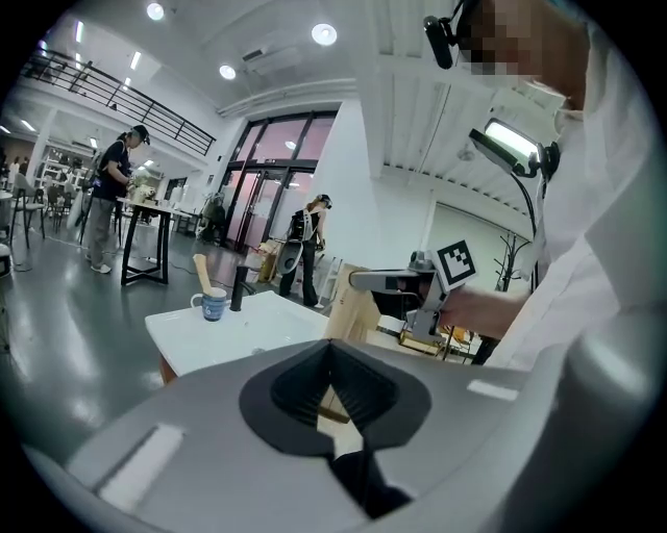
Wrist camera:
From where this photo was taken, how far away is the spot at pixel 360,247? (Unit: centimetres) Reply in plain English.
Looking through the camera, the spot at pixel 360,247 is about 274.9 centimetres away.
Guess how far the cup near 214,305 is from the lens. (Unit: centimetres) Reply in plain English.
The cup near 214,305 is at a depth of 40.6 centimetres.
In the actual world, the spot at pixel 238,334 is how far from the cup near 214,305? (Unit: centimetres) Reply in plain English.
The vector from the spot at pixel 238,334 to the cup near 214,305 has a length of 11.5 centimetres.
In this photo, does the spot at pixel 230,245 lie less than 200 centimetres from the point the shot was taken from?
nope
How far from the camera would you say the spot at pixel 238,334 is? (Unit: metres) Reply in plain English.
The spot at pixel 238,334 lies at roughly 0.422 metres from the camera.
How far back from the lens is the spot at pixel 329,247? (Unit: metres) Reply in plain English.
The camera sees the spot at pixel 329,247 at a depth of 2.887 metres.
